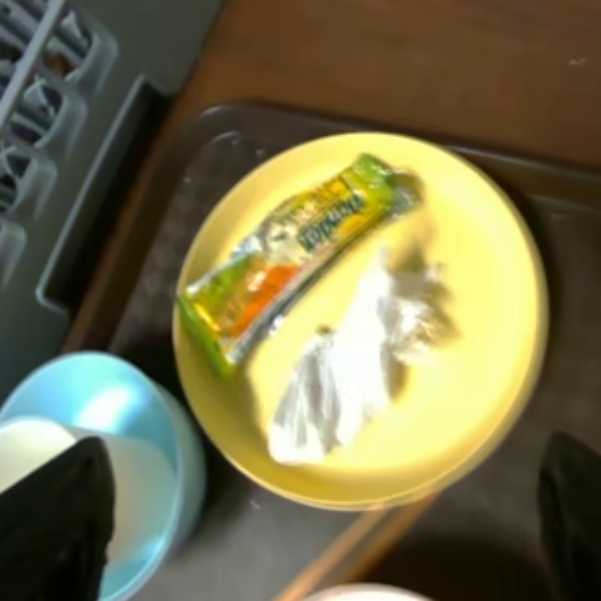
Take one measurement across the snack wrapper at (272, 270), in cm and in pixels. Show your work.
Physical span ≈ 13.5 cm
Opposite edges: (197, 340), (387, 166)
Apparent span = √((387 − 197)² + (340 − 166)²) = 258 px
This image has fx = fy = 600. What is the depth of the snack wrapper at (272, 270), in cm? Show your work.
Depth = focal length × physical span ÷ apparent span = 600 × 13.5 ÷ 258 = 31.4 cm
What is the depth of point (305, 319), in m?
0.315
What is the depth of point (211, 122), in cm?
36.6
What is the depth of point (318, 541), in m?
0.288
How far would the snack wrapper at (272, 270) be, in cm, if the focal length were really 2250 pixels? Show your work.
Depth = focal length × physical span ÷ apparent span = 2250 × 13.5 ÷ 258 = 117.7 cm
